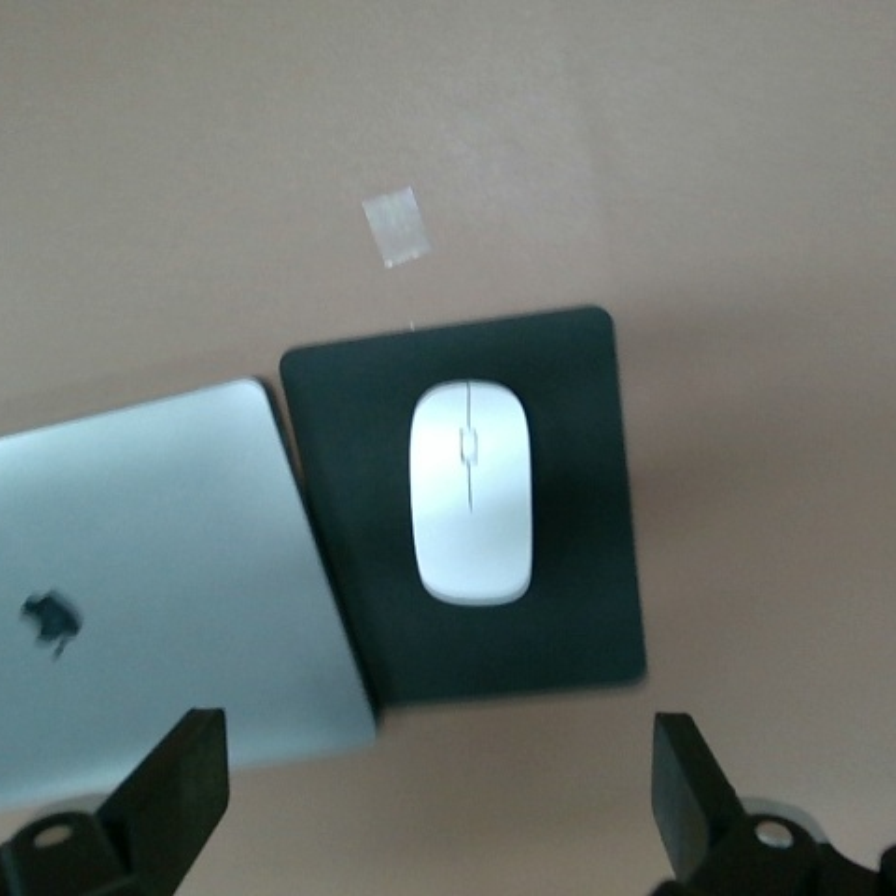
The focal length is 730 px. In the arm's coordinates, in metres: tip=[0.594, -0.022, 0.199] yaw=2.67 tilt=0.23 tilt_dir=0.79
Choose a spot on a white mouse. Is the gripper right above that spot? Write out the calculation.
White mouse: at (471, 447)
Spot straight below the gripper: (493, 465)
Offset right in the picture ≈ -0.011 m
Offset up in the picture ≈ 0.009 m
Picture right, in the arm's axes = (cos(yaw), sin(yaw)) = (cos(2.67), sin(2.67)) = (-0.891, 0.454)
Picture up, in the arm's axes = (-sin(yaw), cos(yaw)) = (-0.454, -0.891)
Move = offset right × picture right + offset up × picture up = -0.011 × (-0.891, 0.454) + 0.009 × (-0.454, -0.891) = (0.006, -0.013) m
Target = tip + move = (0.594, -0.022) + (0.006, -0.013) = (0.600, -0.035) m
Distance to move = √(0.006² + (-0.013)²) = 0.014 m
Lined up (within 0.02 m)? 0.014 < 0.02, so yes
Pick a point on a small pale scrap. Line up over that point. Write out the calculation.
Small pale scrap: at (392, 213)
Spot straight below the gripper: (493, 465)
Offset right in the picture ≈ -0.046 m
Offset up in the picture ≈ 0.116 m
Picture right, in the arm's axes = (cos(yaw), sin(yaw)) = (cos(2.67), sin(2.67)) = (-0.891, 0.454)
Picture up, in the arm's axes = (-sin(yaw), cos(yaw)) = (-0.454, -0.891)
Move = offset right × picture right + offset up × picture up = -0.046 × (-0.891, 0.454) + 0.116 × (-0.454, -0.891) = (-0.012, -0.124) m
Target = tip + move = (0.594, -0.022) + (-0.012, -0.124) = (0.582, -0.146) m
Distance to move = √((-0.012)² + (-0.124)²) = 0.125 m
Lined up before moving (within 0.02 m)? 0.125 ≥ 0.02, so no
